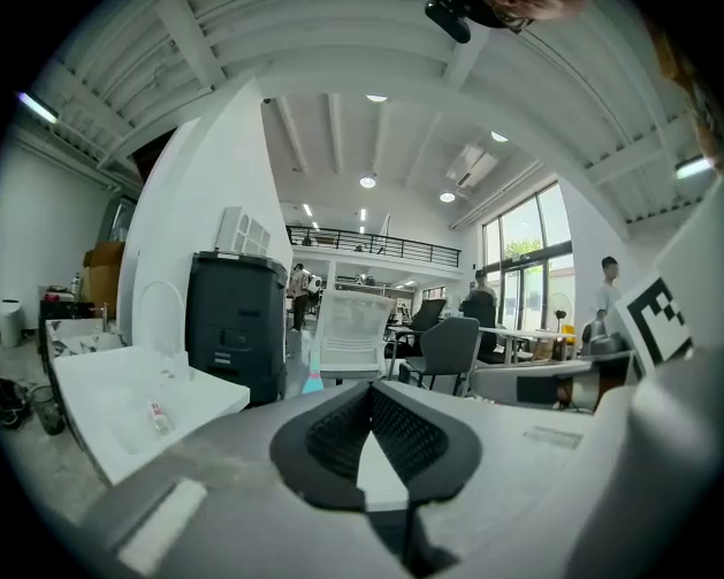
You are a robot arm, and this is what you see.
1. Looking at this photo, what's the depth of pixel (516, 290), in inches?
147.4 in
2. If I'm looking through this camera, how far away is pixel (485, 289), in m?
1.860 m
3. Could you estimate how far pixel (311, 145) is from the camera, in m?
4.448 m
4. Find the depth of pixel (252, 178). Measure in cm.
221.1 cm
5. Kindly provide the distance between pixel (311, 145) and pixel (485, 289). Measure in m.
6.072 m
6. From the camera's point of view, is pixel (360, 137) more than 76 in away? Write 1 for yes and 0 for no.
1
